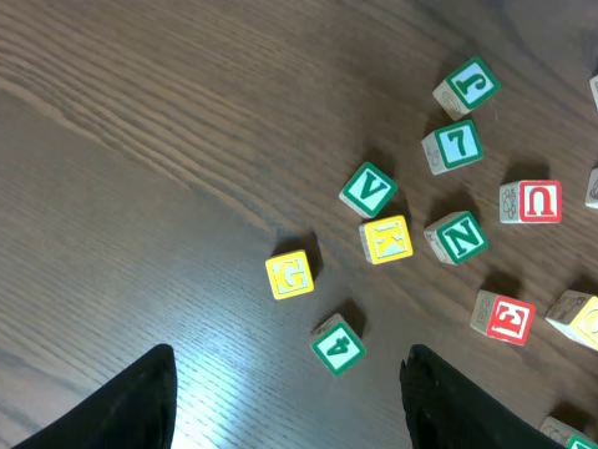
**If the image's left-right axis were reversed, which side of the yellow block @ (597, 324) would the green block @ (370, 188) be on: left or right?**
Right

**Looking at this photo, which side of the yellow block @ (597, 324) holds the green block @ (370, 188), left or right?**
Left

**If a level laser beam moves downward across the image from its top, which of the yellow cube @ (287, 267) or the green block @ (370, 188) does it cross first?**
The green block

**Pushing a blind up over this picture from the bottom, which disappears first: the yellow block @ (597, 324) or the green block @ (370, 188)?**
The yellow block

